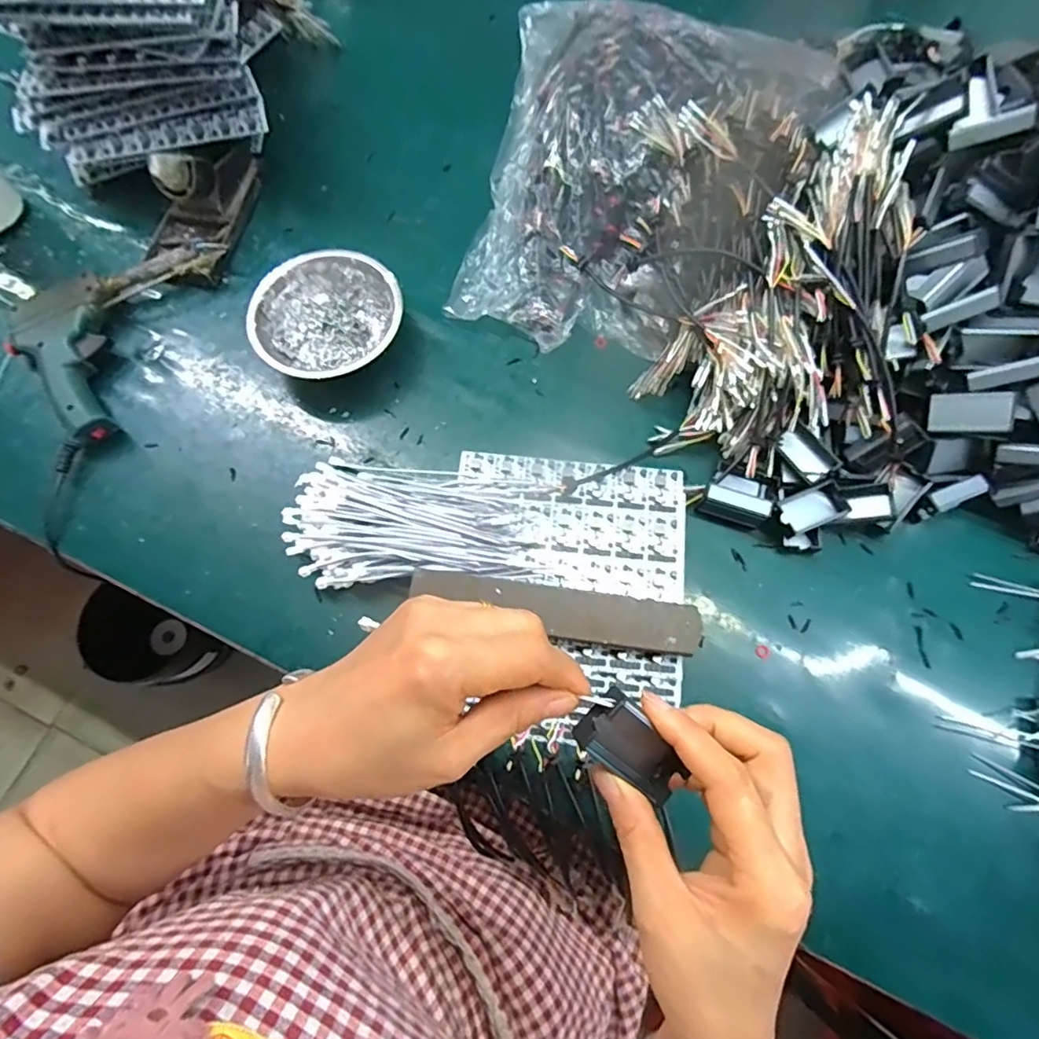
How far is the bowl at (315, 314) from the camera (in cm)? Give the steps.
Endpoints: (246, 314), (403, 314)
Actual size ≈ 13.8 cm
Size in pixels = 403 - 246 = 157 px
Focal length ≈ 560 px
Depth = focal length · actual size / size in pixels = 560 · 13.8 / 157 = 49.2 cm
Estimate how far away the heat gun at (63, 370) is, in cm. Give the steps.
Endpoints: (67, 280), (82, 443)
Actual size ≈ 14.5 cm
Size in pixels = √((82 - 67)² + (443 - 280)²) = 164 px
Depth = focal length · actual size / size in pixels = 560 · 14.5 / 164 = 49.5 cm
